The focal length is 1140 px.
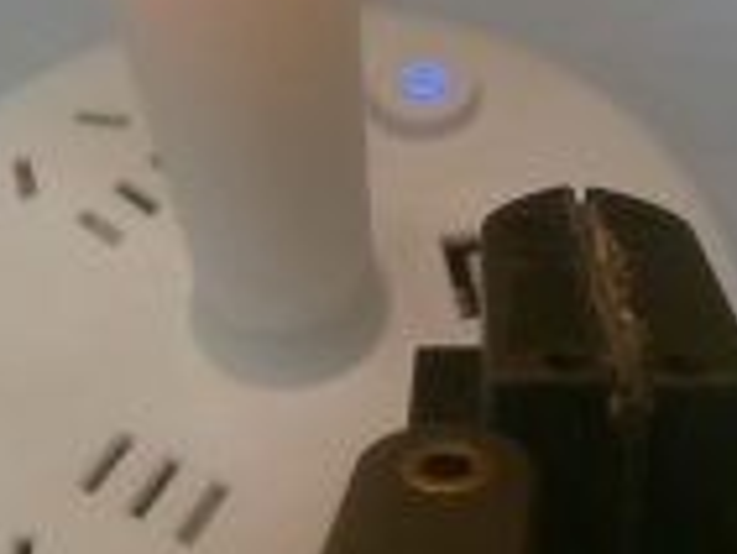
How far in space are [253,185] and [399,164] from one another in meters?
0.048

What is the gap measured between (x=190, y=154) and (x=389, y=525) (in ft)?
0.172

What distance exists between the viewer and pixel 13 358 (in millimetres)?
139

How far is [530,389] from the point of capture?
77 mm

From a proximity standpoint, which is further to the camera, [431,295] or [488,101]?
[488,101]

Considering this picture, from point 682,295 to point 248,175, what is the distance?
44mm

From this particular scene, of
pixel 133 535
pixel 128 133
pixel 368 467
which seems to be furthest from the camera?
pixel 128 133

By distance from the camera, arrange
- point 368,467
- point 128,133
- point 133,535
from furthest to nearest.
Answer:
point 128,133 > point 133,535 > point 368,467

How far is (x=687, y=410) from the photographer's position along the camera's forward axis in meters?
0.076

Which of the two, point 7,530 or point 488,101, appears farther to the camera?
point 488,101

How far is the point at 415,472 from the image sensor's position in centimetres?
7.3

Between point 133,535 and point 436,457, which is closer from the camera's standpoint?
point 436,457

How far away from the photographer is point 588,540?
7.8cm

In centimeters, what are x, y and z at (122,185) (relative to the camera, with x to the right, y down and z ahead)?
(-3.2, -1.2, 15.4)

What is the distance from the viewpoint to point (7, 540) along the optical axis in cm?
12.6

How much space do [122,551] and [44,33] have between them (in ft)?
0.407

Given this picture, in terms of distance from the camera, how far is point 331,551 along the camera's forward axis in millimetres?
66

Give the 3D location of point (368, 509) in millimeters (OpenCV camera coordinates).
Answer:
(0, 14, 69)

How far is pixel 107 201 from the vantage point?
0.153 metres

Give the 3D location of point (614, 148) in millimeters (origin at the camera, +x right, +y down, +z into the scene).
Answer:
(35, -18, 157)

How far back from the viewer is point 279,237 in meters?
0.118

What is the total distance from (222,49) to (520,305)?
0.033m
